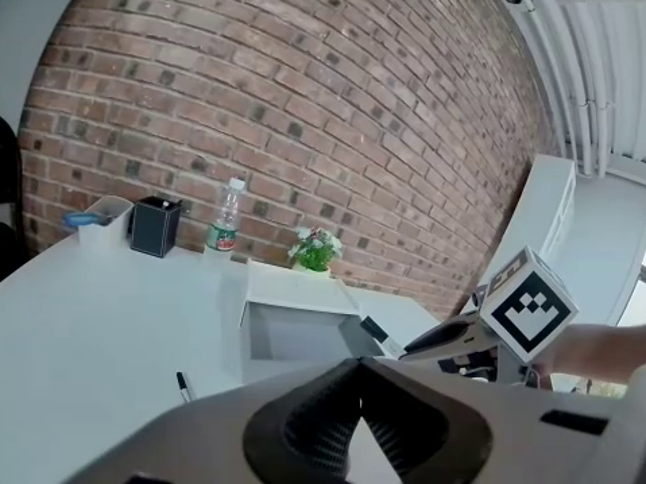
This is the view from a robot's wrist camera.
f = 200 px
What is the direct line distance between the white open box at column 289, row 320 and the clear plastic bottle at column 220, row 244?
236 millimeters
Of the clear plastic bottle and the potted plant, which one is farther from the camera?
the potted plant
